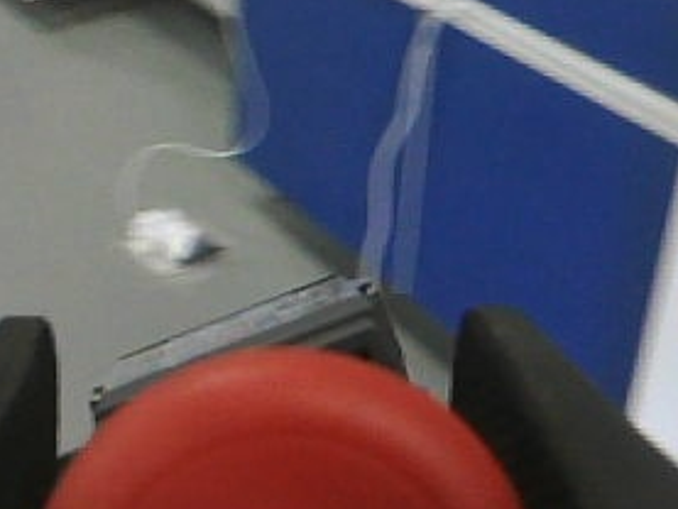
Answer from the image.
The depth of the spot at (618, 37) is 1.183 m.
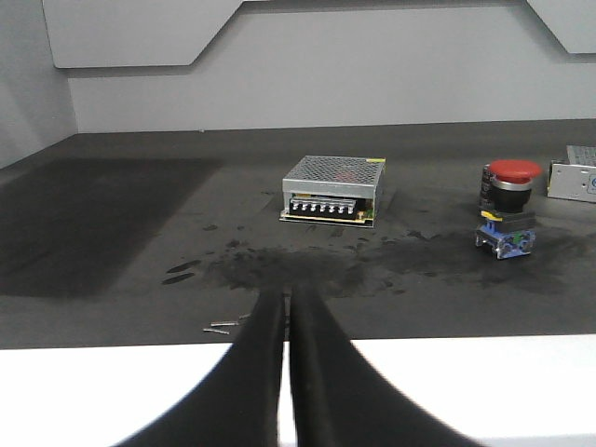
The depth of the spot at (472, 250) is 0.403 m.
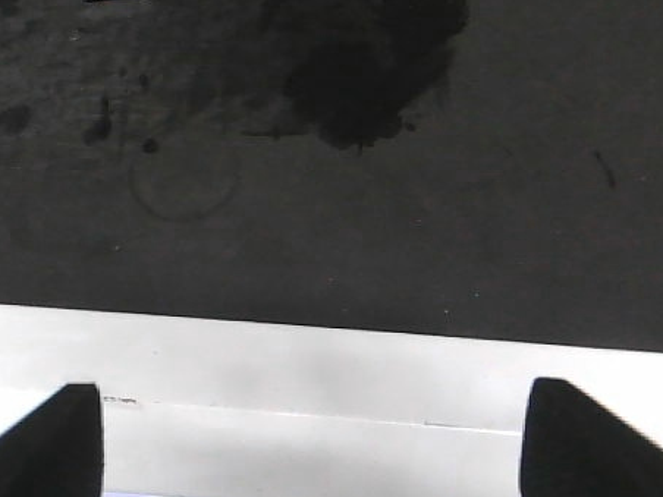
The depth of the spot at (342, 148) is 0.297 m.
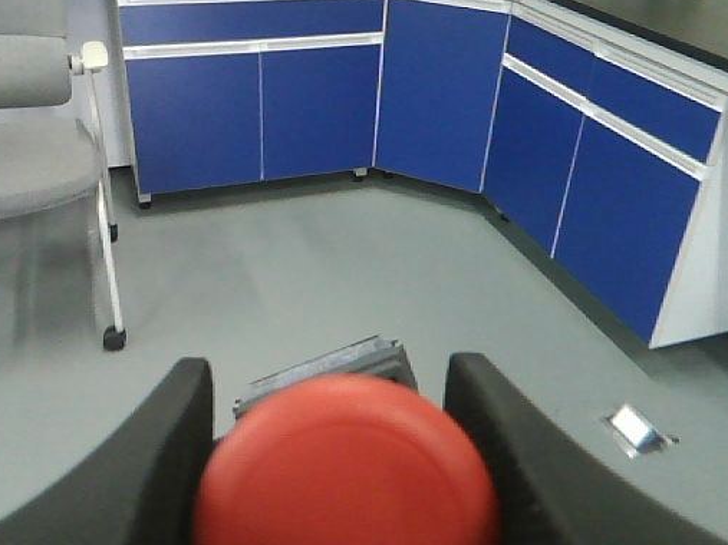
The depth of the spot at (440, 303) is 1.877 m.
